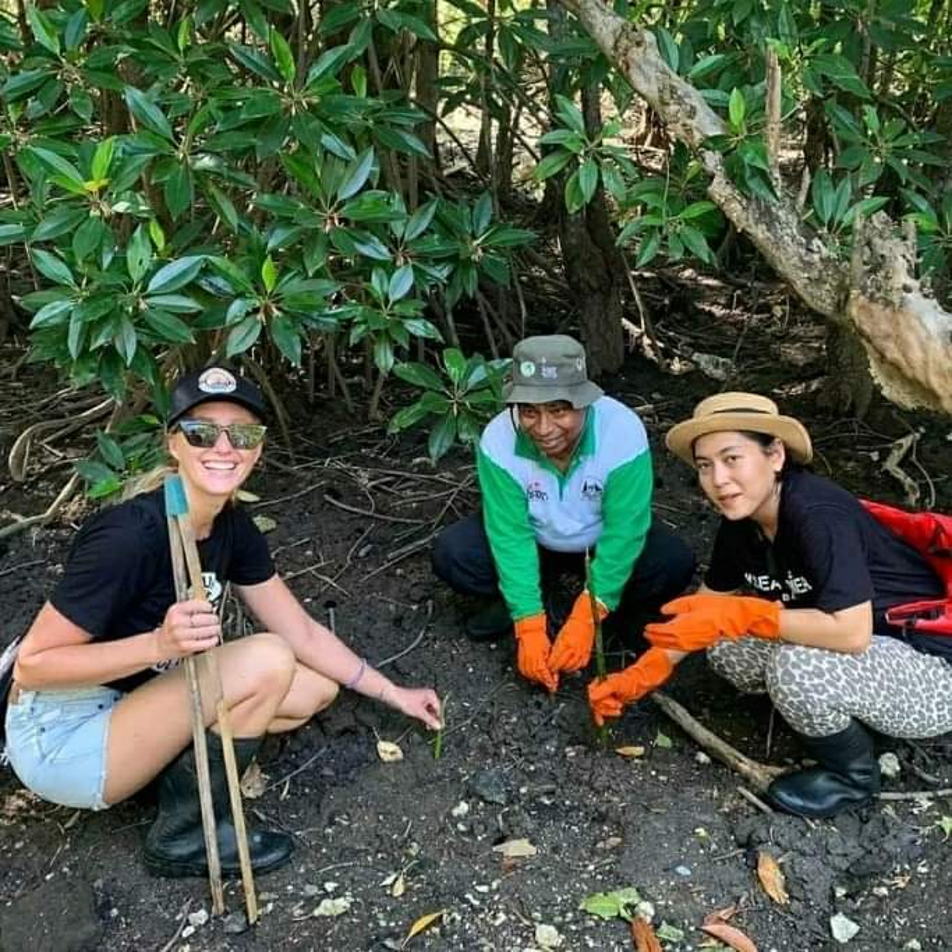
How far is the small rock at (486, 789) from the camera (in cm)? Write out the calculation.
Edge pixels: (469, 788), (507, 788)
Physical size ≈ 7.9 cm
Apparent size = 507 - 469 = 38 px
Focal length ≈ 1170 px
Depth = focal length · physical size / apparent size = 1170 · 7.9 / 38 = 243.2 cm
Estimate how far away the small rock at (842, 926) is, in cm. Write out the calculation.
Edge pixels: (831, 916), (856, 935)
Physical size ≈ 5.7 cm
Apparent size = √((856 - 831)² + (935 - 916)²) = 31 px
Depth = focal length · physical size / apparent size = 1170 · 5.7 / 31 = 215.1 cm
